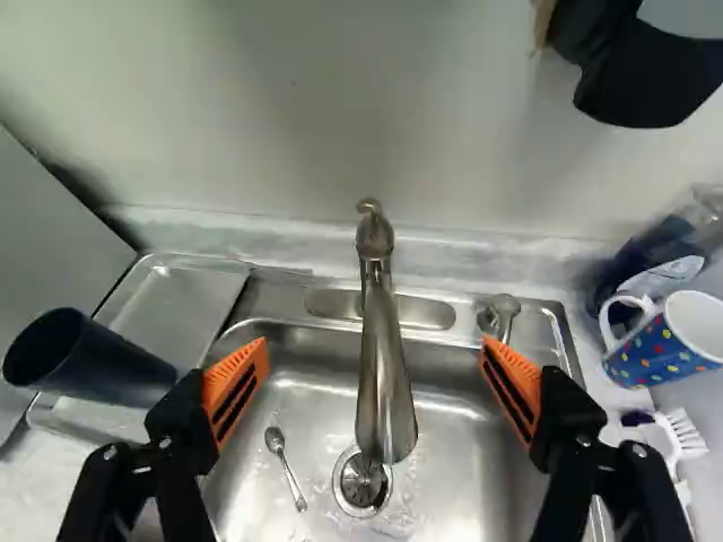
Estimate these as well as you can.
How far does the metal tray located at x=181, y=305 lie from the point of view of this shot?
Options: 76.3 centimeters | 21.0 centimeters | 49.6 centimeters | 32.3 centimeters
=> 49.6 centimeters
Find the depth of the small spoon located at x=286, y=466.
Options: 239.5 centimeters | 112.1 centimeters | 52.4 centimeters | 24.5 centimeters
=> 52.4 centimeters
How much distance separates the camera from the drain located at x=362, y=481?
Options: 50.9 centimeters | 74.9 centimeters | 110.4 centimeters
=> 50.9 centimeters
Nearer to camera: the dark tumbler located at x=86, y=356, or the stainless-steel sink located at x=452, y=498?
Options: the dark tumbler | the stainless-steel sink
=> the dark tumbler
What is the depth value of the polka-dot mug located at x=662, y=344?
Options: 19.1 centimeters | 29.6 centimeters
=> 29.6 centimeters
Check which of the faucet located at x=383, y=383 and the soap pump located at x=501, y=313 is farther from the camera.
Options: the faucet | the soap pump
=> the soap pump
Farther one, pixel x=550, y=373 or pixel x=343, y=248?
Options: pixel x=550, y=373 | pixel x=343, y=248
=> pixel x=343, y=248
